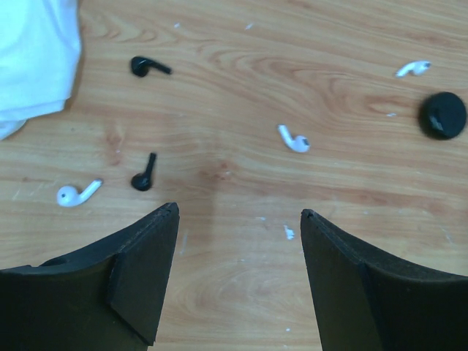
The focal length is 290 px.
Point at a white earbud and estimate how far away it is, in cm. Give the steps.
Position in the image: (69, 197)
Edge pixels: (56, 199), (95, 190)
Apparent size = sqrt((95 - 56)^2 + (199 - 190)^2) = 40 px
True size: about 2.9 cm
Depth = focal length * true size / apparent size = 290 * 2.9 / 40 = 21.0 cm
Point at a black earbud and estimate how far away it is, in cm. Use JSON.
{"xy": [140, 65], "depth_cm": 22.9}
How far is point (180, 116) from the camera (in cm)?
24.2
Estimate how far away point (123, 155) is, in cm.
23.1
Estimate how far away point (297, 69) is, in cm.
26.7
